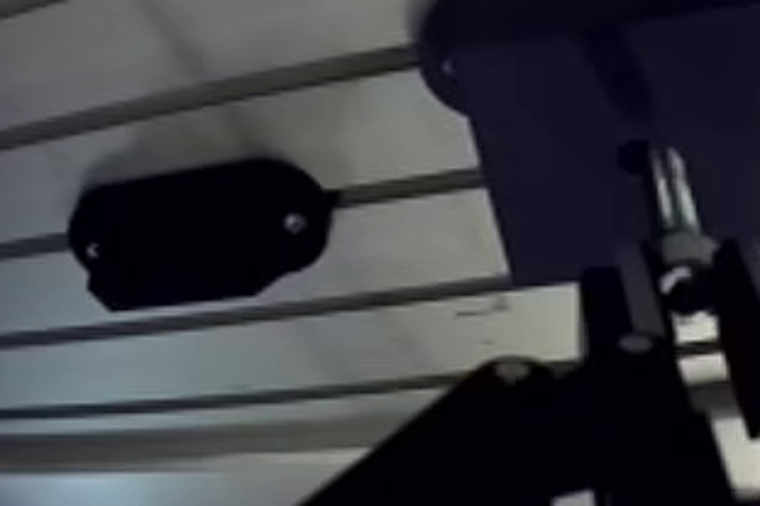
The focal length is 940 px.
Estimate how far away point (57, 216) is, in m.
0.328
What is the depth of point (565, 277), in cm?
24.8
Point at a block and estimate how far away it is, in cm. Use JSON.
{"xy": [199, 235], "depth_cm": 31.1}
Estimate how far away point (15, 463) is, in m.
0.417
